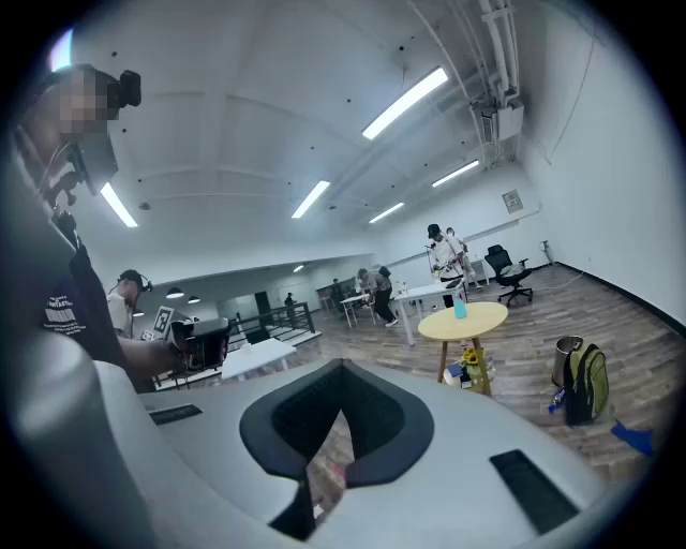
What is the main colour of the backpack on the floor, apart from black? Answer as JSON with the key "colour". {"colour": "green"}
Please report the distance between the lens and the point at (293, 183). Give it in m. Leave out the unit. 3.75
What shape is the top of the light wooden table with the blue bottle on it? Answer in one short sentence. The table top is round.
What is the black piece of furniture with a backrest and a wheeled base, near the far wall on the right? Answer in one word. Chair
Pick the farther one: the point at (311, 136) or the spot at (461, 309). point at (311, 136)
